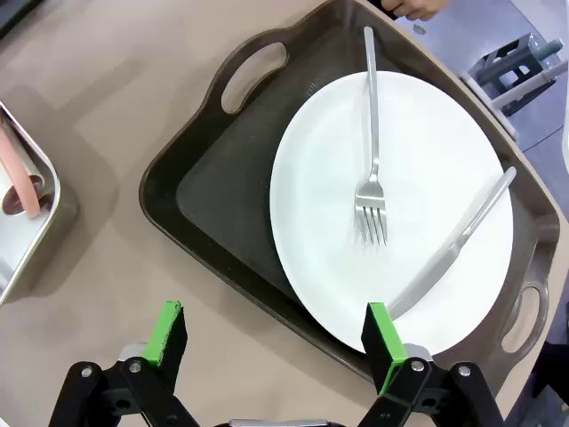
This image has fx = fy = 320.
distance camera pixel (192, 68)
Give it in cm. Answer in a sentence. Measured from the camera, pixel (192, 68) is 25.3 cm away.
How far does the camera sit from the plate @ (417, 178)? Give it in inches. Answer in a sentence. Looking through the camera, the plate @ (417, 178) is about 11.0 in away.
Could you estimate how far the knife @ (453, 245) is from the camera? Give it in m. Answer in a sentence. In this image, the depth of the knife @ (453, 245) is roughly 0.272 m.
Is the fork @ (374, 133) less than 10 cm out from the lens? nope
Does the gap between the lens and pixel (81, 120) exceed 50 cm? nope
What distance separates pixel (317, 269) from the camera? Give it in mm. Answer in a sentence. Measured from the camera, pixel (317, 269) is 246 mm away.
